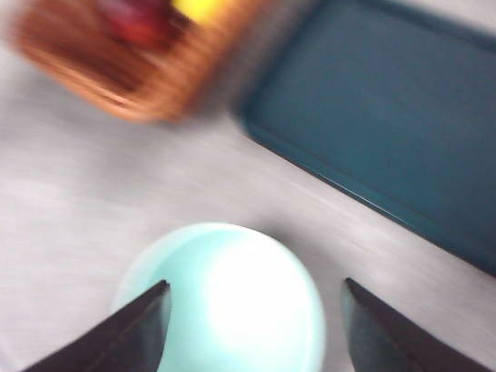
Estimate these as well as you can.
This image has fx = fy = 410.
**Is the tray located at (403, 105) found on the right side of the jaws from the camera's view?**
Yes.

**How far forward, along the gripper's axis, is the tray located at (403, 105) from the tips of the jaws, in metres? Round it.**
~0.20 m.

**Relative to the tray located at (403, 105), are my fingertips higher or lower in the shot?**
Lower.

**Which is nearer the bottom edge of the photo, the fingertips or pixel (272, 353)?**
Pixel (272, 353).

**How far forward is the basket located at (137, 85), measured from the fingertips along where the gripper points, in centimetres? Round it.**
~27 cm.

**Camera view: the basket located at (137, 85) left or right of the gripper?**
Left.

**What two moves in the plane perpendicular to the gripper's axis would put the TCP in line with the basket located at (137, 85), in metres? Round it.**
Left 0.10 m and up 0.03 m.

